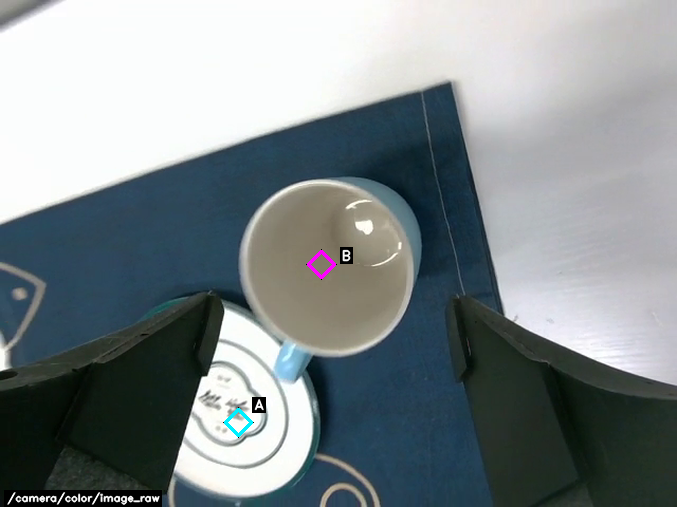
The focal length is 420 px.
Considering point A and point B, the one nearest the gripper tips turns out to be point B.
